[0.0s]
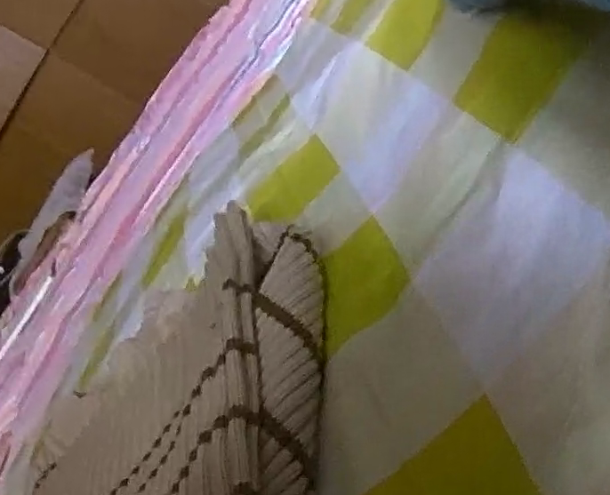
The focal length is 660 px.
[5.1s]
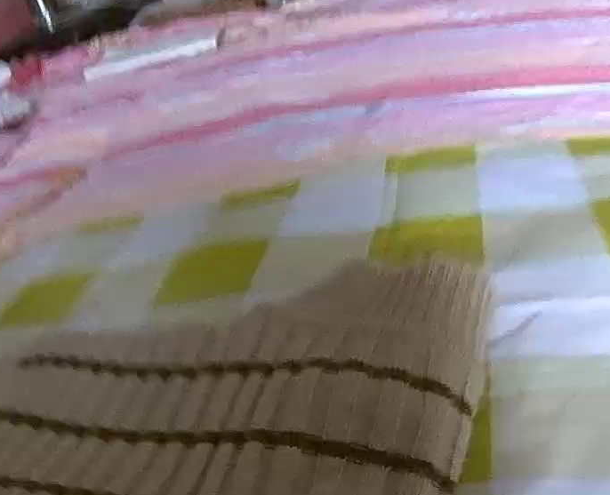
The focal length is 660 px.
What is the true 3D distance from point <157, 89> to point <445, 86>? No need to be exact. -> 0.4m
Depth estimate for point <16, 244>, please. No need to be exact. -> 0.5m
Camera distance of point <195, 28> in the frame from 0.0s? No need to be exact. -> 2.2m
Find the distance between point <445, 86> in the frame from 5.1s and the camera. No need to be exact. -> 0.5m
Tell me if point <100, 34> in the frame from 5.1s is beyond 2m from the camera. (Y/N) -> N
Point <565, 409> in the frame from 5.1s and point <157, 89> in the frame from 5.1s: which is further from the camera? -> Point <157, 89> in the frame from 5.1s
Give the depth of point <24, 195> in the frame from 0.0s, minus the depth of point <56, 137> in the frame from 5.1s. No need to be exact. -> 1.5m
